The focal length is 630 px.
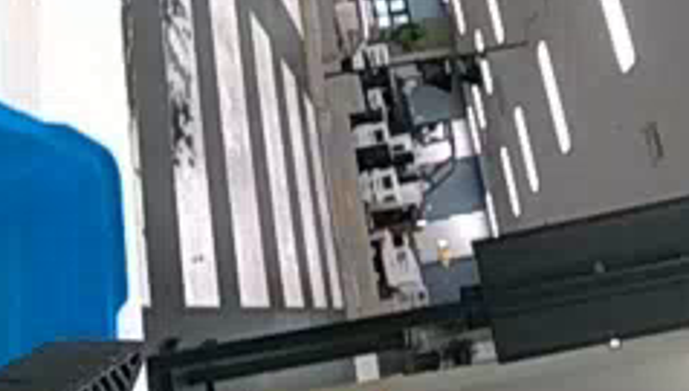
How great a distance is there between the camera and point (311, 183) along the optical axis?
239.86 inches

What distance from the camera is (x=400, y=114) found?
7999 millimetres

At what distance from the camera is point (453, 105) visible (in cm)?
798.5

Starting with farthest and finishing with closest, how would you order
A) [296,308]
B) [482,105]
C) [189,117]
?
[482,105] > [296,308] > [189,117]

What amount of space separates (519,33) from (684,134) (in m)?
3.514

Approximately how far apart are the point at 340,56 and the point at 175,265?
5.446 meters

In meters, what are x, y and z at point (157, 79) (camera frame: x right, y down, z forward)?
(-0.818, -0.513, 2.786)

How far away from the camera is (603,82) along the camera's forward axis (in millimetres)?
5047

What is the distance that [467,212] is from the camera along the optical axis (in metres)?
8.189

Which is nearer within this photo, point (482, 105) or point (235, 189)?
point (235, 189)

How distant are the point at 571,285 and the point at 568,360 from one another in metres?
0.964

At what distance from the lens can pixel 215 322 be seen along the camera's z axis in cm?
301.1

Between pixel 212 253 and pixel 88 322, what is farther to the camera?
pixel 212 253

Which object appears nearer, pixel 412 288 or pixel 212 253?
pixel 212 253

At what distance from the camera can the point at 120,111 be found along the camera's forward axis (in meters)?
0.691

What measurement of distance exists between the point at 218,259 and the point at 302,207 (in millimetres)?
2330

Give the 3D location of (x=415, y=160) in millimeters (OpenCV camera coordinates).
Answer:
(931, -458, 8141)

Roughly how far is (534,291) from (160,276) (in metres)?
1.494

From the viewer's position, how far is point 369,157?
8.102 meters

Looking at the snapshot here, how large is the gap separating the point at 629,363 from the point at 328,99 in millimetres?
5670

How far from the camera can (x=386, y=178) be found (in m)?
8.193

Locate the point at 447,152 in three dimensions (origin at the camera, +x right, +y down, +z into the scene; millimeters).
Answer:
(1359, -576, 8200)

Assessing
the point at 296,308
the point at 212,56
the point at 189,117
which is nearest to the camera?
the point at 189,117
